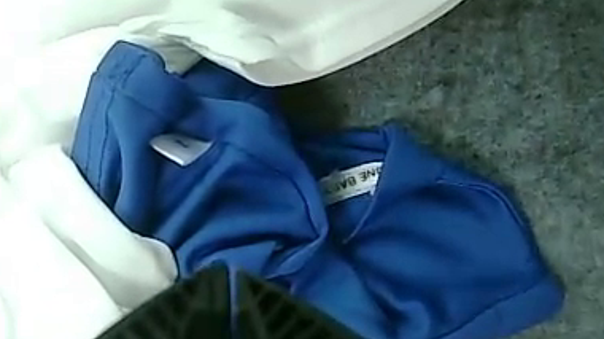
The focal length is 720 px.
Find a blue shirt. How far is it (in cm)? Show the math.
Position in the image: (288, 220)
Opposite edges: (79, 123), (562, 303)
Apparent size = √((562 - 79)² + (303 - 123)²) = 515 px
Real size ≈ 17.0 cm
Depth = focal length × real size / apparent size = 720 × 17.0 / 515 = 23.8 cm
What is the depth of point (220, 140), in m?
0.23
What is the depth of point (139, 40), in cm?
23.0
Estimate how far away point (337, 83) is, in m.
0.26
